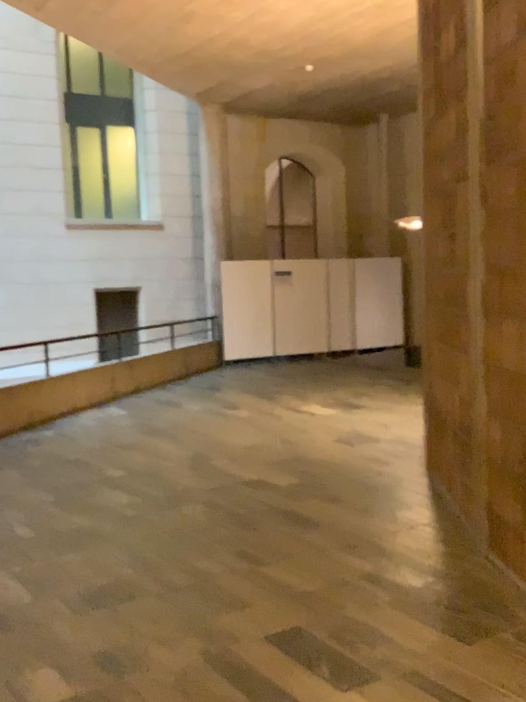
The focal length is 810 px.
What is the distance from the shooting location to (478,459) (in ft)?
14.6

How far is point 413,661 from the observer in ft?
10.6

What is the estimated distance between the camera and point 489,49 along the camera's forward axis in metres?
4.05

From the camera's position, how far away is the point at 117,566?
446 centimetres

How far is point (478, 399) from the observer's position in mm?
4434

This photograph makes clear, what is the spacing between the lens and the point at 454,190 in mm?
4554

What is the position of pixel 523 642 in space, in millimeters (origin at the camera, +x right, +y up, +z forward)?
(1080, -1207, 3341)

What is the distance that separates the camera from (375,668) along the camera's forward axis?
3.19 metres

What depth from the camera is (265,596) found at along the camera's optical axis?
3956mm

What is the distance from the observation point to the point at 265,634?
3.54 metres

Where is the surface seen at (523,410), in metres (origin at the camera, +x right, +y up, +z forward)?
(1.22, -0.28, 3.76)

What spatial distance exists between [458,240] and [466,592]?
193 cm

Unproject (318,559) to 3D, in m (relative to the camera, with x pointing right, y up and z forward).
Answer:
(0.31, -1.14, 4.44)
